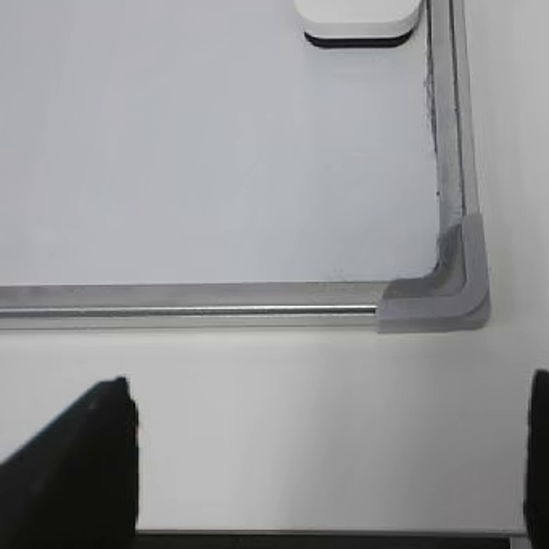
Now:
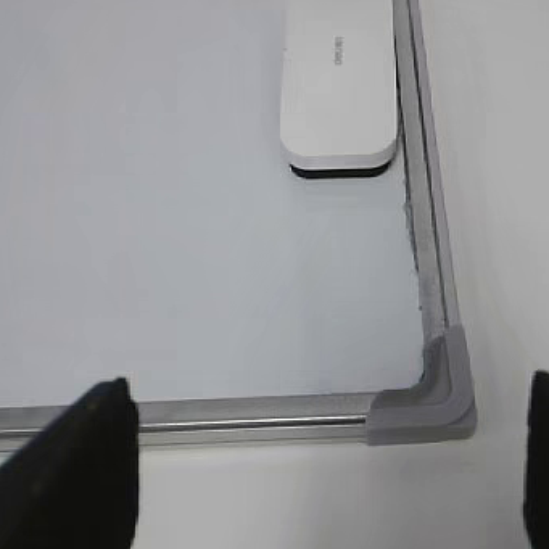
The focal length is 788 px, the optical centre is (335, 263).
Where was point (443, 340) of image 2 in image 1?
[459, 228]
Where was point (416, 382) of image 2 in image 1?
[429, 271]
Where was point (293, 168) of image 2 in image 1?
[307, 36]
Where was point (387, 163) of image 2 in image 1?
[409, 32]
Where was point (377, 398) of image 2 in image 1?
[389, 288]
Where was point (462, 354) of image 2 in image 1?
[480, 244]
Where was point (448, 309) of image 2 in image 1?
[466, 196]
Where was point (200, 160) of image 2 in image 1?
[207, 25]
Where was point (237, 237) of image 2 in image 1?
[246, 112]
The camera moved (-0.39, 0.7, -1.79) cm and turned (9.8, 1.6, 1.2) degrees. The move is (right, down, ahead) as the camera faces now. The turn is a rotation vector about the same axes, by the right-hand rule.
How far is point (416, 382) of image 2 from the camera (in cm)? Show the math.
In image 1: (429, 271)
Lens distortion: small
Without the rotation = (429, 271) rotated by (-9.8, -1.6, -1.2) degrees = (410, 405)
Shift in y = 405 − 382 = 23 px
Pixels from centre = 405 − 263 = 142 px
Depth = (focal length × move down − pixels from centre × move ahead) ÷ shift = (788 × 0.7 − 142 × (-1.79)) ÷ 23 = (551.6 − (-254.18)) ÷ 23 = 805.78 ÷ 23 = 35.0 cm
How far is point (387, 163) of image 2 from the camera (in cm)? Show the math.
In image 1: (409, 32)
Lens distortion: small
Without the rotation = (409, 32) rotated by (-9.8, -1.6, -1.2) degrees = (381, 172)
Shift in y = 172 − 163 = 9 px, too small to triangulate
Depth ≈ 42.5 cm
